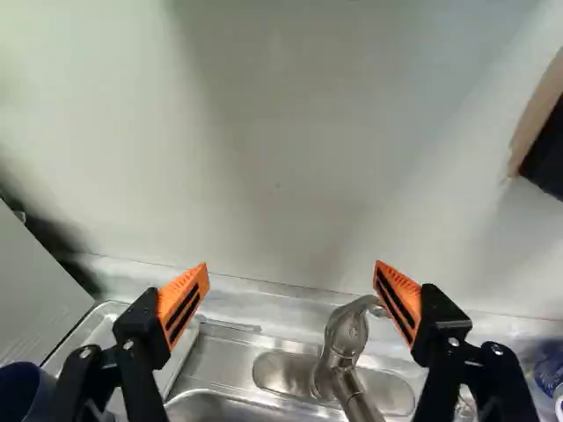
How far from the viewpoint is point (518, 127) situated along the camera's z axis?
184 millimetres

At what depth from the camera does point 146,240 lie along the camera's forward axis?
381mm

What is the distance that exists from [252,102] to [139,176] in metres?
0.200

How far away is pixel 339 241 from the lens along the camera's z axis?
0.996 feet

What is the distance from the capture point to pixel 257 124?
22.4cm

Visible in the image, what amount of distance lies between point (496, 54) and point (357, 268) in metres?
0.278

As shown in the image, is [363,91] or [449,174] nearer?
[363,91]

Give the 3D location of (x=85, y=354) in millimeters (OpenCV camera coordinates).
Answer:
(-98, 66, 99)

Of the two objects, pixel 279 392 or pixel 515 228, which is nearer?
pixel 515 228

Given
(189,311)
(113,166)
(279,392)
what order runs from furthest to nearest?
(279,392), (113,166), (189,311)

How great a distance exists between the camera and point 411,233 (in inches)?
10.82

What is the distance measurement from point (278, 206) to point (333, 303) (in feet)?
0.679

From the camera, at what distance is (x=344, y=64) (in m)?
0.180

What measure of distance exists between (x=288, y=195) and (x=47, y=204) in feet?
1.462

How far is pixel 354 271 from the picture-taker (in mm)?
338

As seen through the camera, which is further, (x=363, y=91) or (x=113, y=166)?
(x=113, y=166)

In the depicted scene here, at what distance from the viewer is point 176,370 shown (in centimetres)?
33.8

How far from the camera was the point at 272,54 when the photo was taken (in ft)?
0.606

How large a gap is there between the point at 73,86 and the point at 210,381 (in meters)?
0.458

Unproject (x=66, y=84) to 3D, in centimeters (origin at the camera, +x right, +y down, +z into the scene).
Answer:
(-25.6, -15.4, 23.2)

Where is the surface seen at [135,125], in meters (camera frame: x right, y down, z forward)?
(-0.184, -0.112, 0.249)

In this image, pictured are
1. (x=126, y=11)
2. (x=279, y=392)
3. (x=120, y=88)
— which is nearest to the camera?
(x=126, y=11)

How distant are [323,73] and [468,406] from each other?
1.528 ft
